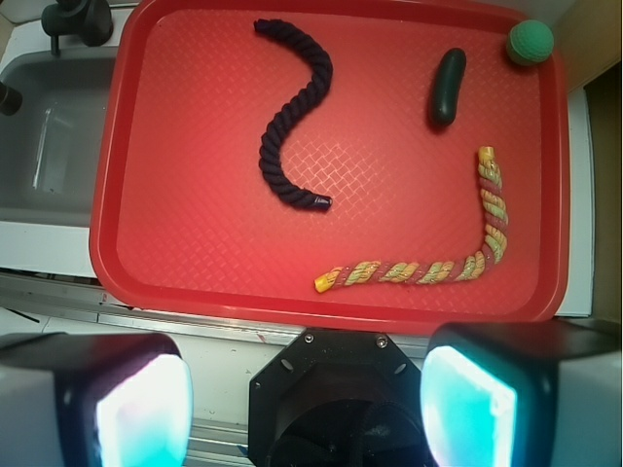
What distance is the grey sink from the camera at in centimeters? Just the number.
29.9

Checking: how far is the tap from my camera right now in centimeters? Just the number.
27.8

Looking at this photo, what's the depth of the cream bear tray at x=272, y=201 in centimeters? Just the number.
no cream bear tray in this image

How far off is the green ball from whoever took this picture in centimeters? Just the number.
25.7

I need to know if the spot at pixel x=133, y=268 is closer than 60 cm to the camera. Write 1 for yes and 0 for no.
1

Checking: how far is the spot at pixel x=223, y=261 from my camera right now in centimeters? Just the number.
27.7

